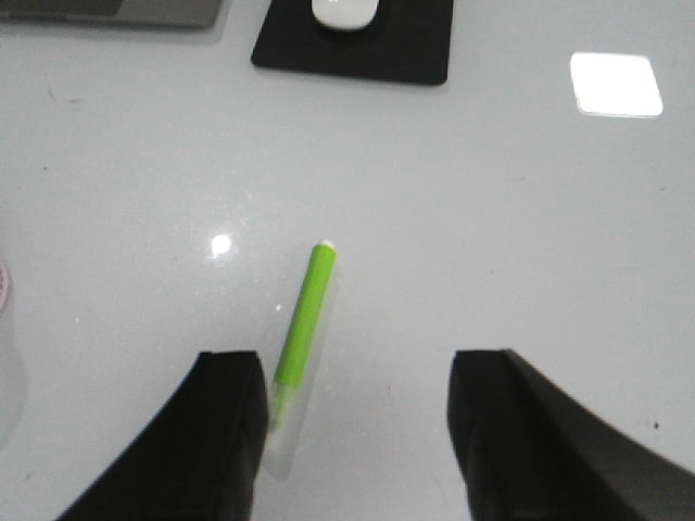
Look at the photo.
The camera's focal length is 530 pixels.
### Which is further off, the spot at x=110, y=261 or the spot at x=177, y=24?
The spot at x=177, y=24

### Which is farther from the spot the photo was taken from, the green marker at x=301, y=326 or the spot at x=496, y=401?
The green marker at x=301, y=326

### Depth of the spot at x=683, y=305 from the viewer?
0.341 meters

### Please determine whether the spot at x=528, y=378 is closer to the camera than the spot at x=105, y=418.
Yes

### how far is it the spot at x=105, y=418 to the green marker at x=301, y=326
0.121 meters

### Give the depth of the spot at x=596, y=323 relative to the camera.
0.334 meters

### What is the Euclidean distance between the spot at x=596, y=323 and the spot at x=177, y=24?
0.404 meters

